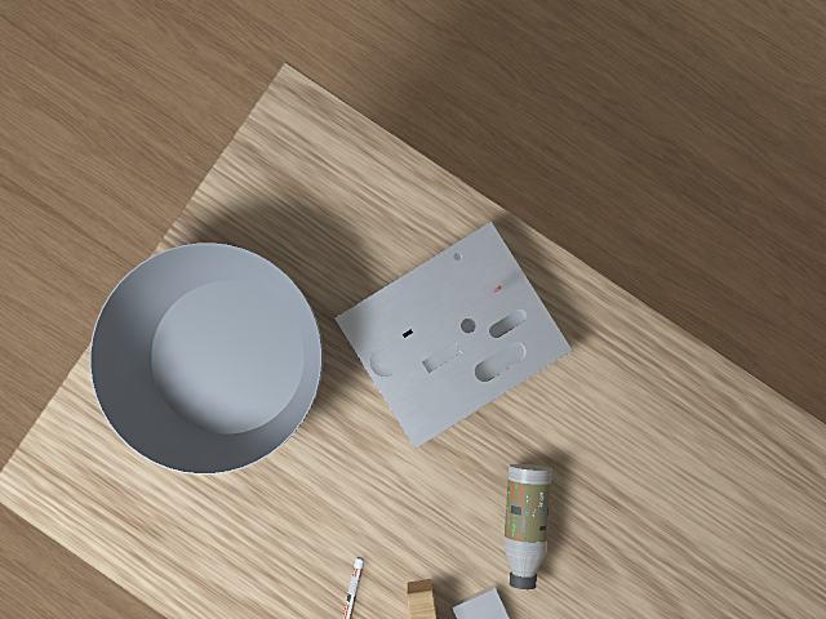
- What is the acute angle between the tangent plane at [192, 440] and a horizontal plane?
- 60°
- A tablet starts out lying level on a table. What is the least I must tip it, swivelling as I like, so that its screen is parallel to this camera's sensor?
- 3°
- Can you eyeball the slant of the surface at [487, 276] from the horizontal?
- 0°
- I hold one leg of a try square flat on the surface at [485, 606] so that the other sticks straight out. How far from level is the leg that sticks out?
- 90°
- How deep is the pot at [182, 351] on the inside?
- 0.104 metres
